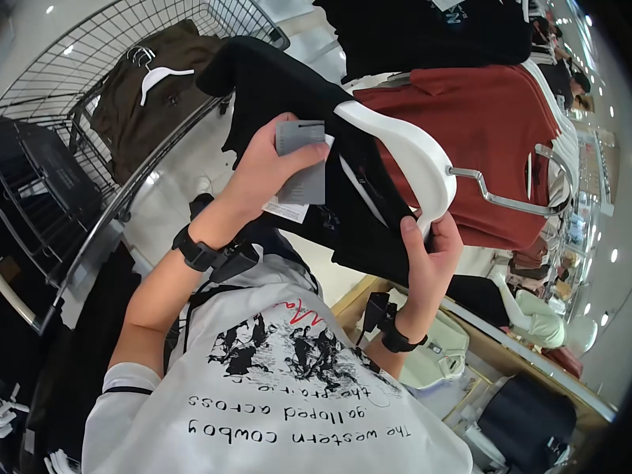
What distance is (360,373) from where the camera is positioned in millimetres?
230

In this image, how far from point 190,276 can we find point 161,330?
0.09 meters

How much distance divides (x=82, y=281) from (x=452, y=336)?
2.13 metres

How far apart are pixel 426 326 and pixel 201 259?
28.2 cm

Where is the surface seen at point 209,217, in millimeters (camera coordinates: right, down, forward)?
(-108, -21, 230)

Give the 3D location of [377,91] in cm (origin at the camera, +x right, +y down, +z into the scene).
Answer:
(21.1, -46.5, 66.4)

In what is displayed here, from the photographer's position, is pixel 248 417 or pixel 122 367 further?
pixel 122 367

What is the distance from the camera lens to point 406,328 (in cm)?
28.8

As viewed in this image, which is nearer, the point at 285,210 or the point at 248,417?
the point at 248,417

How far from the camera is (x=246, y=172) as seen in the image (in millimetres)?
224

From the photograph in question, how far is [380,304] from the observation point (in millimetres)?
323

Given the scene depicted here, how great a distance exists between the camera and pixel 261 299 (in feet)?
1.13

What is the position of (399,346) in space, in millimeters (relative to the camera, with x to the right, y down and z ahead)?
(120, 151, 301)

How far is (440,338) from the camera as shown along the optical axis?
120.1 cm

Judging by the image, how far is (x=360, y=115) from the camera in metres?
0.18

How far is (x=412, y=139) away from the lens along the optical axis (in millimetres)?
155

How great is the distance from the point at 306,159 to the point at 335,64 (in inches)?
65.44

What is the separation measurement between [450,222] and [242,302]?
0.958 ft

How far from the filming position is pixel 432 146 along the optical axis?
0.16 m

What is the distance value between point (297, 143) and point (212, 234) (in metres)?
0.13
